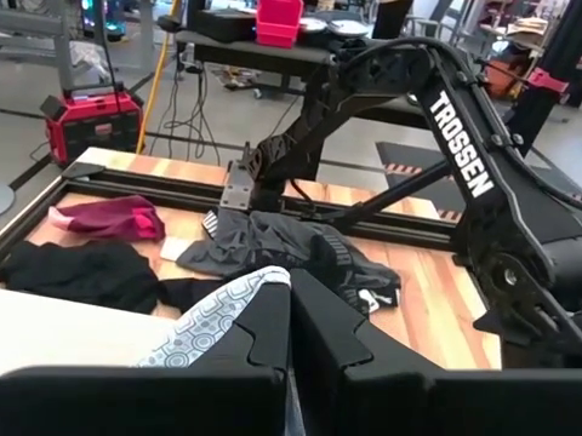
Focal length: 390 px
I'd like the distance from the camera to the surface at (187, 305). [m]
approximately 0.514 meters
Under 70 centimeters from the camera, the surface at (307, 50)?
no
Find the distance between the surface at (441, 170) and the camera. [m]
approximately 0.662 meters
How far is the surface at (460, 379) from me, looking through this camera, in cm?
approximately 3.6 centimeters
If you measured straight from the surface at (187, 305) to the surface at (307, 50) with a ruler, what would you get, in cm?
approximately 72.6 centimeters
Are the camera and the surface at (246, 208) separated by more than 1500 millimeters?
no
